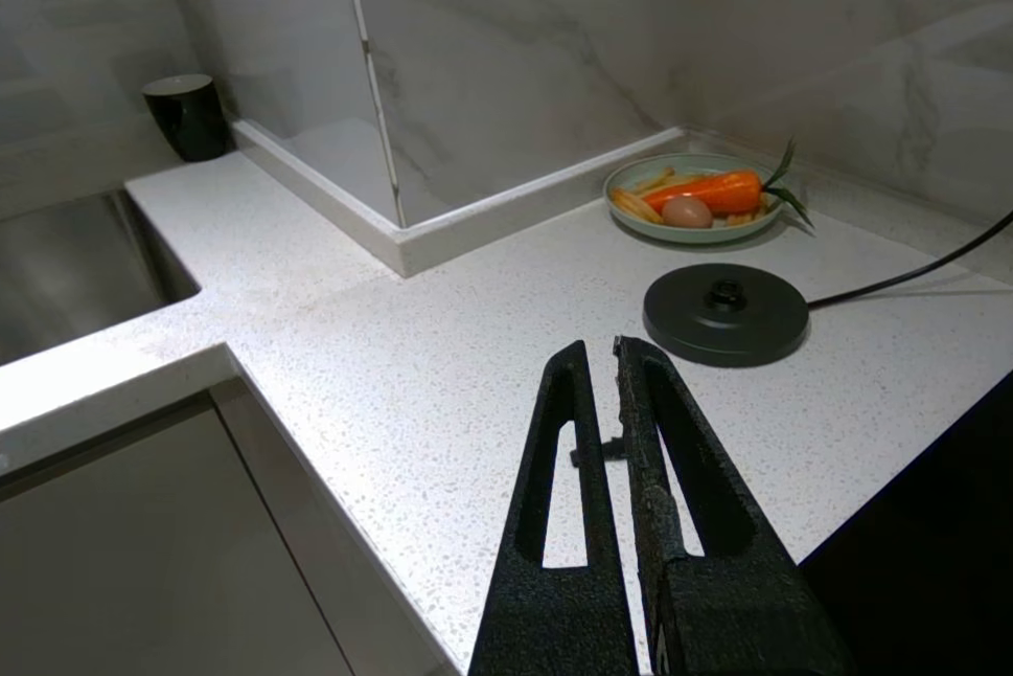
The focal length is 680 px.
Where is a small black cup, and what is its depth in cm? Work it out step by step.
Pixel: (178, 95)
Edges: (159, 128), (221, 107)
Span in pixels = √((221 − 159)² + (128 − 107)²) = 65 px
Physical span ≈ 8.9 cm
Distance from the camera = focal length × physical span / span in pixels = 680 × 8.9 / 65 = 93.1 cm
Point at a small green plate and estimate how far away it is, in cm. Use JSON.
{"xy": [689, 163], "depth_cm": 81.6}
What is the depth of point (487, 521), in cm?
43.9
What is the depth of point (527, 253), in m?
0.705
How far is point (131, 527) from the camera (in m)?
0.658
